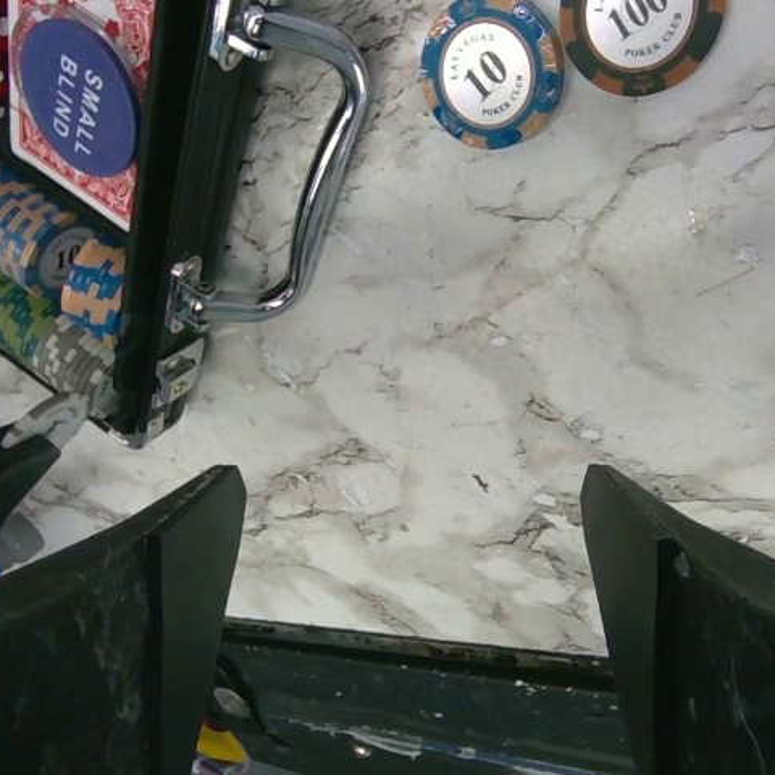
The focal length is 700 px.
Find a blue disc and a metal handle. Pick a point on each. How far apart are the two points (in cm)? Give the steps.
Blue disc: pixel (490, 52), depth ≈ 18.9 cm
Metal handle: pixel (276, 36), depth ≈ 18.9 cm
Gap across the image ≈ 5.8 cm
Depth gap = 18.9 - 18.9 = 0.0 cm
Distance = sqrt(gap across the image^2 + depth gap^2) = sqrt(5.8^2 + 0.0^2) = 5.8 cm
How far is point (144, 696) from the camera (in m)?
0.10
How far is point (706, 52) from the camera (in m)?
0.17
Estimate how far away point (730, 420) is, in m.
0.22
